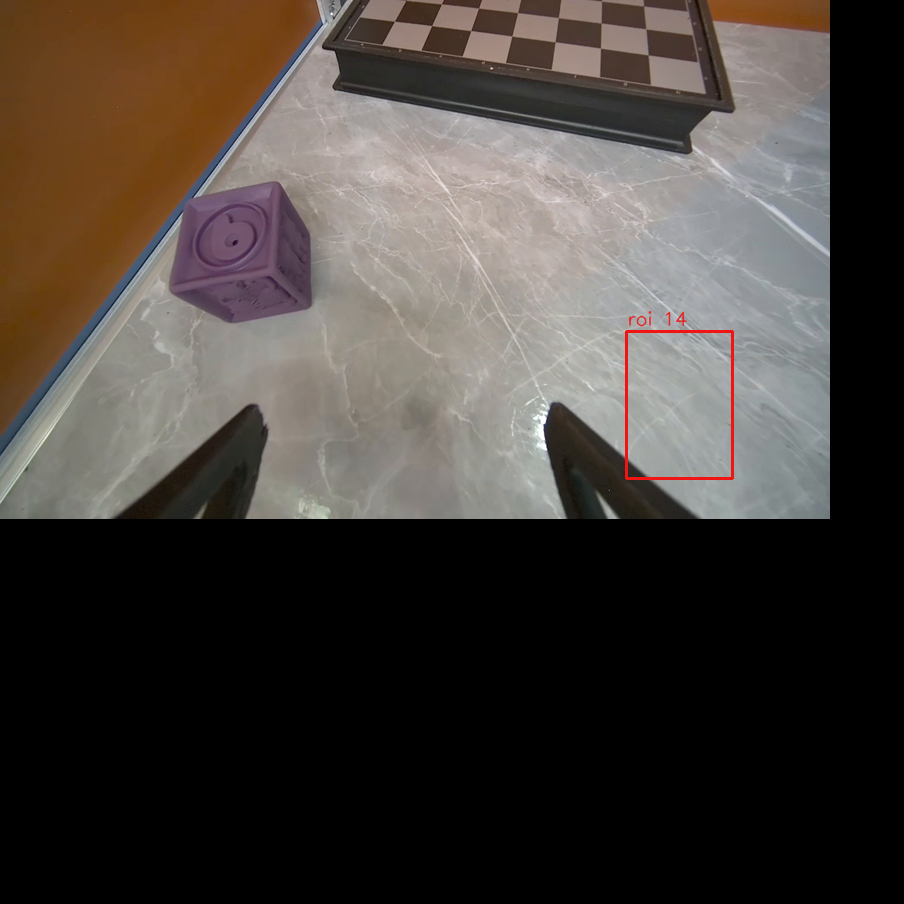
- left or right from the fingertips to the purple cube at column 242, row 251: left
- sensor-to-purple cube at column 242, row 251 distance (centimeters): 15
